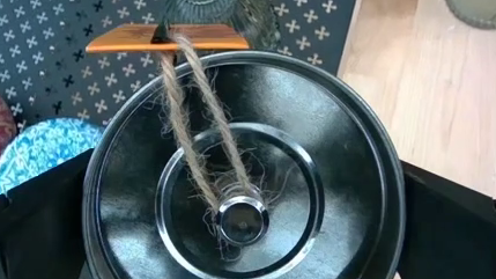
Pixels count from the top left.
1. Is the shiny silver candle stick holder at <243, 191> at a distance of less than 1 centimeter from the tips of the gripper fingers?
no
